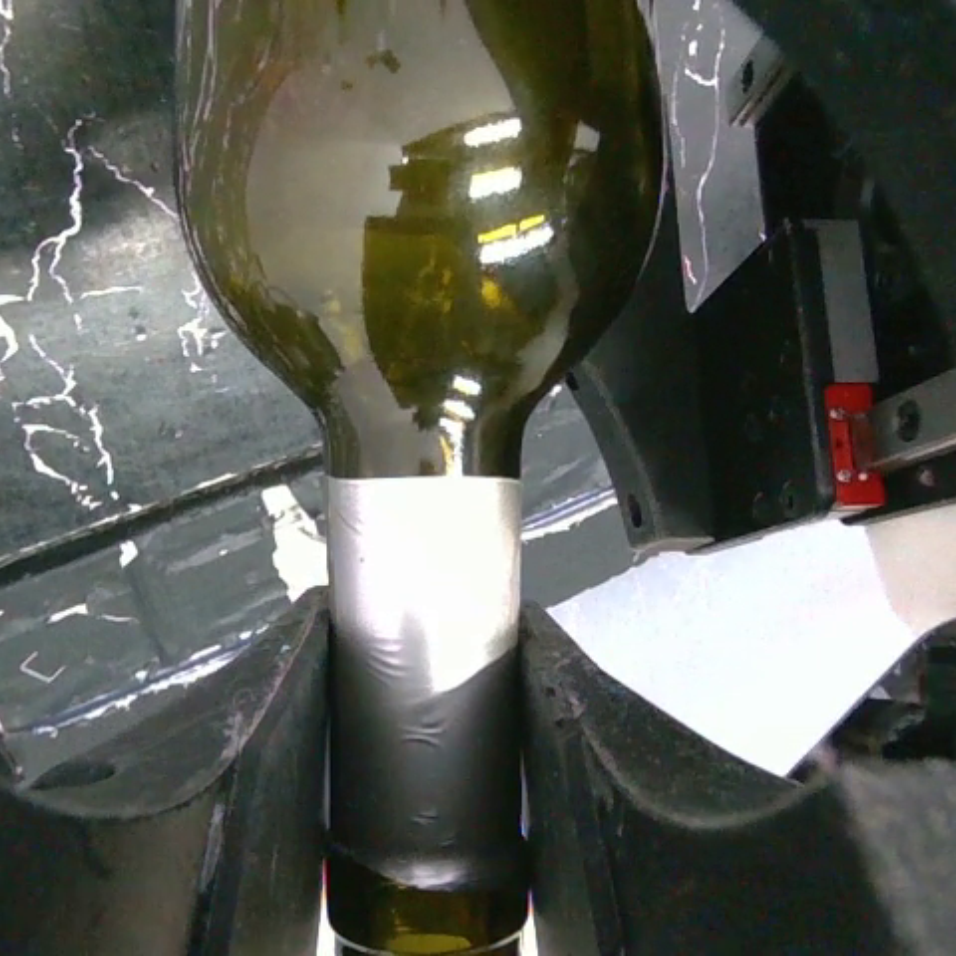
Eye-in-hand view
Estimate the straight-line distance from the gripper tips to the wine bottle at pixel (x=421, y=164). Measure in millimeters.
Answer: 73 mm
